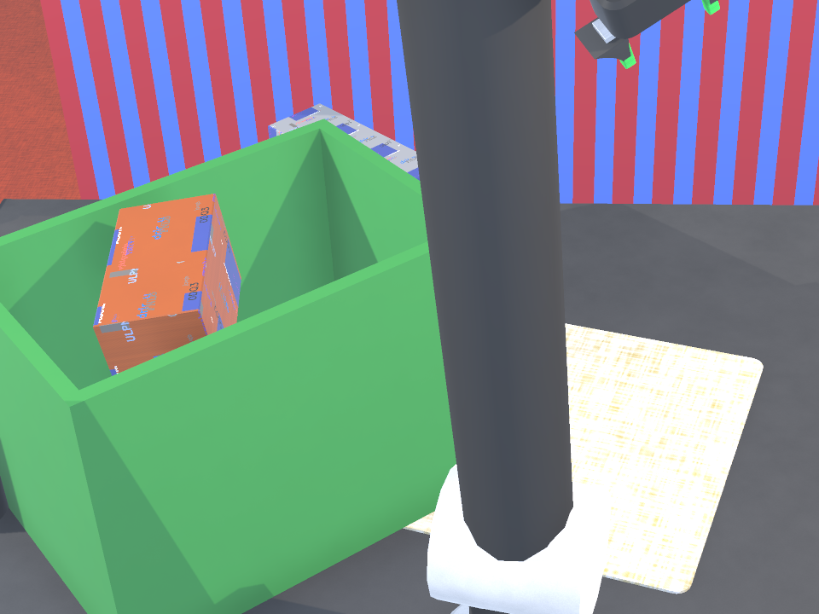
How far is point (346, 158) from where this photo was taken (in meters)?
1.073

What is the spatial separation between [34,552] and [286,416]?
0.249 m

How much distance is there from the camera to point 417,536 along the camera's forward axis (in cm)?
104.8

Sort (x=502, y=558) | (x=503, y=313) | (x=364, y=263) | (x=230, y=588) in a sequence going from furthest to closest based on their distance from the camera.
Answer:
(x=364, y=263), (x=230, y=588), (x=502, y=558), (x=503, y=313)

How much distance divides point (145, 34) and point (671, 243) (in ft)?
2.094

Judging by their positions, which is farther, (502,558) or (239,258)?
(239,258)

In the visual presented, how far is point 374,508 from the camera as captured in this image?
1.026m

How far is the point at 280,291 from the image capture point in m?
1.140

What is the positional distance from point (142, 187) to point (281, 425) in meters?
0.214

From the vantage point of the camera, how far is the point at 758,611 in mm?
974

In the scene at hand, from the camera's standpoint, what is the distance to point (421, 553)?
3.393ft

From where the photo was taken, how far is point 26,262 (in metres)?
0.994

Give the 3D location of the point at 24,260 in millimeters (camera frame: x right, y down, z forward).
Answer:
(-259, -31, 992)

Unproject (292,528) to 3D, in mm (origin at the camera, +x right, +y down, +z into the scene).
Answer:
(-78, 148, 985)

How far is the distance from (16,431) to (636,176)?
34.80 inches

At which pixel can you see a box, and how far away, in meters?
(165,280), 0.923 meters

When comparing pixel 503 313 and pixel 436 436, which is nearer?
pixel 503 313

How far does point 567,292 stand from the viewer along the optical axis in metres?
1.291
